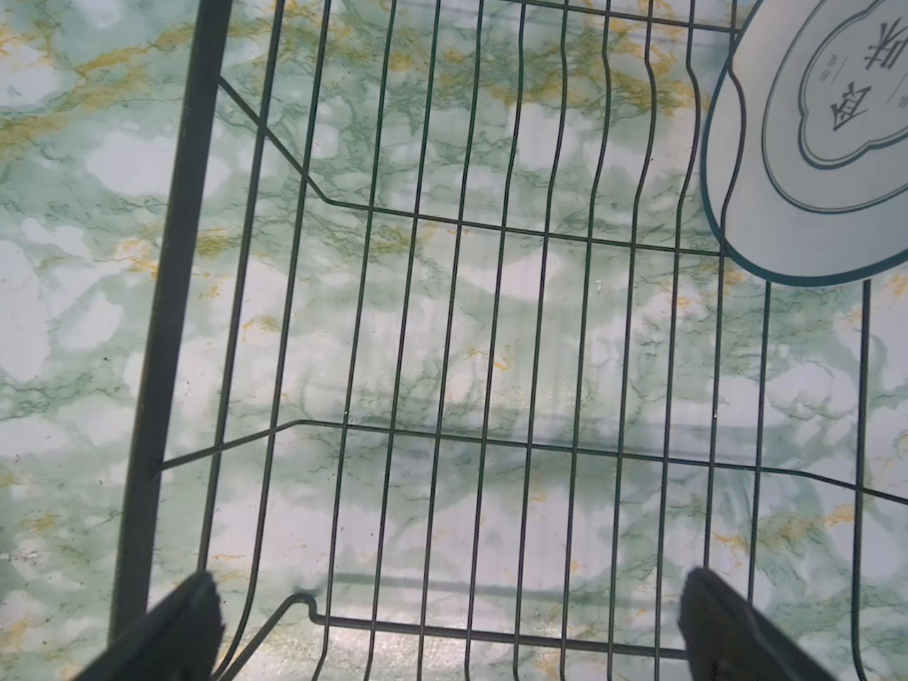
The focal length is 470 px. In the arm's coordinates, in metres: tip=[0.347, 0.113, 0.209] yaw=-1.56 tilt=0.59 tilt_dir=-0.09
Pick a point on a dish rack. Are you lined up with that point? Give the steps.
Dish rack: at (455, 480)
Going straight down, the gripper lands at: (418, 460)
Error right in the image ≈ 0.023 m
Error up in the image ≈ -0.010 m
Image right, in the arm's axes = (cos(yaw), sin(yaw)) = (cos(-1.56), sin(-1.56)) = (0.011, -1.000)
Image up, in the arm's axes = (-sin(yaw), cos(yaw)) = (1.000, 0.011)
Move = error right · image right + error up · image up = 0.023 · (0.011, -1.000) + (-0.010) · (1.000, 0.011) = (-0.010, -0.023) m
Goal = tip + move = (0.347, 0.113) + (-0.010, -0.023) = (0.337, 0.090) m
Distance to move = √((-0.010)² + (-0.023)²) = 0.025 m
Lined up (within 0.02 m)? 0.025 ≥ 0.02, so no
